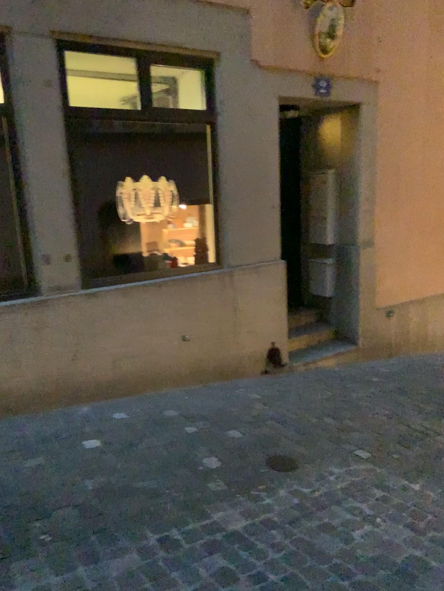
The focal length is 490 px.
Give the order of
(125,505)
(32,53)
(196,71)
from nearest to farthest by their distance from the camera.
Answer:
(125,505), (32,53), (196,71)

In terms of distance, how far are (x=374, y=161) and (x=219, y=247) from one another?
78.3 inches

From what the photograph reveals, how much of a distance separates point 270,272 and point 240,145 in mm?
1120

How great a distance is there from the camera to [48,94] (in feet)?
10.2

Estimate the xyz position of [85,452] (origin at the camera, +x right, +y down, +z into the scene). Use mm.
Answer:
(-779, 942, 2812)

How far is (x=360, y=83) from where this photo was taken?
454 centimetres

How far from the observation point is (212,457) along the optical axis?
9.46 ft

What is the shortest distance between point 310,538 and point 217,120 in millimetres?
2996

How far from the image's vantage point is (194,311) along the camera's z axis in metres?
3.96

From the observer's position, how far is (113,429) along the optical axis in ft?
10.3

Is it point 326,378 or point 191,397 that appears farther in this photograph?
point 326,378

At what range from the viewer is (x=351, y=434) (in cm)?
333

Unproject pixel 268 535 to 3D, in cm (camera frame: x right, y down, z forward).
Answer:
(21, 112, 221)

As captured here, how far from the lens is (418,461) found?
118 inches

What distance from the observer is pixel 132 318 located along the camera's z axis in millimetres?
3660

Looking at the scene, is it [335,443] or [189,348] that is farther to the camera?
[189,348]

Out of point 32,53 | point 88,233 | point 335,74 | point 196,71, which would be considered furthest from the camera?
point 335,74

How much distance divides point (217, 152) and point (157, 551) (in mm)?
2886

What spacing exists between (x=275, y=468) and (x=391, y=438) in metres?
0.96

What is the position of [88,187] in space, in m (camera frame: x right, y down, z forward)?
(-0.92, -0.71, 3.38)

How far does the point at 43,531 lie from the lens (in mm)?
2139

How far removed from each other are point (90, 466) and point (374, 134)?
3.96 meters

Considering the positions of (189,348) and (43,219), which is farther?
(189,348)
